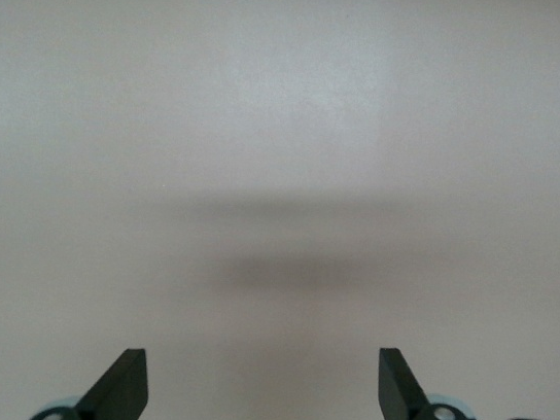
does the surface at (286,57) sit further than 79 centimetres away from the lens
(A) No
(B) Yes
(A) No
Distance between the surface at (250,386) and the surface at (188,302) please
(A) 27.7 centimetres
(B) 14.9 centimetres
(B) 14.9 centimetres
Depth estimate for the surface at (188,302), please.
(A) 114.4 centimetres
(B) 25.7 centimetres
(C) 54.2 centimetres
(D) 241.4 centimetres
(C) 54.2 centimetres
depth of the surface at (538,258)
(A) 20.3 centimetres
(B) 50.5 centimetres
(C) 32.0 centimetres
(B) 50.5 centimetres
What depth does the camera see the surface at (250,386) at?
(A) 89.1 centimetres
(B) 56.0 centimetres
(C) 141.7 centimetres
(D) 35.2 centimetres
(B) 56.0 centimetres
